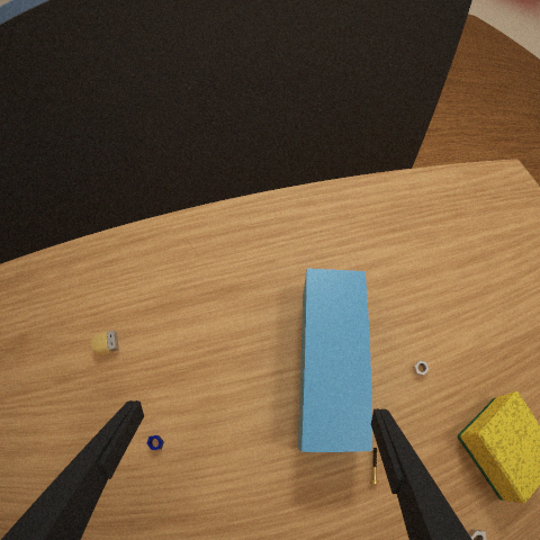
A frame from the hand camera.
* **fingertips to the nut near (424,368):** 238 millimeters
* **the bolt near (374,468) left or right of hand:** right
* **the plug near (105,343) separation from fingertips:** 245 millimeters
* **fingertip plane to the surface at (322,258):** 253 millimeters
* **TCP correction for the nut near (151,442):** left 109 millimeters / down 140 millimeters
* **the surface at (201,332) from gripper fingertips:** 215 millimeters
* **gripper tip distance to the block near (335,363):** 149 millimeters
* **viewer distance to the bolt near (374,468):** 235 millimeters
